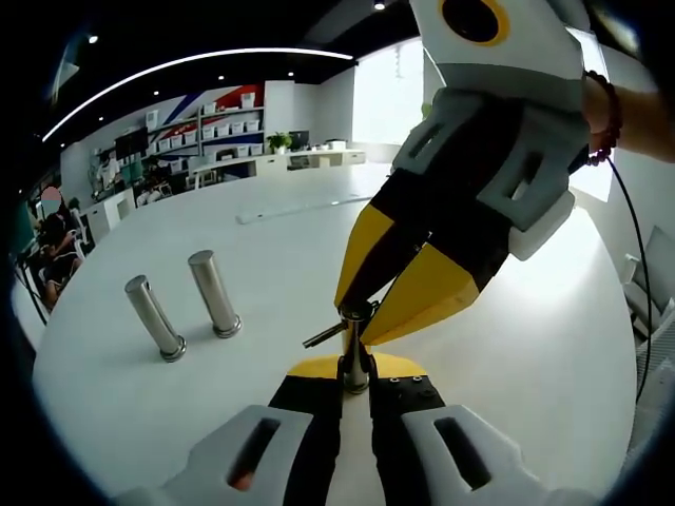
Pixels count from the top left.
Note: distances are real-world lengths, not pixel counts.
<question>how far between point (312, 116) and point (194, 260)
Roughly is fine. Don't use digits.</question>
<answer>Five hundred eighty-two centimetres</answer>
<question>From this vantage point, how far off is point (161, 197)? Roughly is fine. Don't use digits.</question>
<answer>Two hundred seventy-one centimetres</answer>
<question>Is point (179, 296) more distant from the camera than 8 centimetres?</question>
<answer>Yes</answer>
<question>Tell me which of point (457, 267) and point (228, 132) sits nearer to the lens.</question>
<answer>Point (457, 267)</answer>
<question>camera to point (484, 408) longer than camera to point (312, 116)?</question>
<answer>No</answer>
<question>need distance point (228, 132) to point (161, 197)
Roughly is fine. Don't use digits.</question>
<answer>One hundred ninety-seven centimetres</answer>
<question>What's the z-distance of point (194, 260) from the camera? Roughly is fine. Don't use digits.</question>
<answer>Twelve centimetres</answer>
